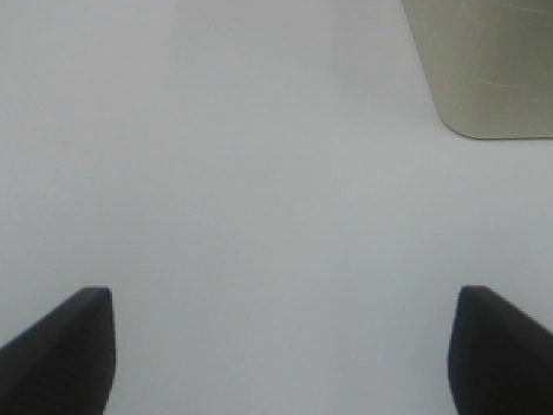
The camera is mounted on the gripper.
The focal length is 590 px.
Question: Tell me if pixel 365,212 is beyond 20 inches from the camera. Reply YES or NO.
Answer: NO

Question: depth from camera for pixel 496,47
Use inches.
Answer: 15.6 inches

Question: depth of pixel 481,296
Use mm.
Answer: 112 millimetres

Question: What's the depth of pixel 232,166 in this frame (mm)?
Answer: 440 millimetres

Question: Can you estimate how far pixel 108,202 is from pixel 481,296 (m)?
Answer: 0.343 metres

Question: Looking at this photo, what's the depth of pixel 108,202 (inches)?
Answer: 16.4 inches

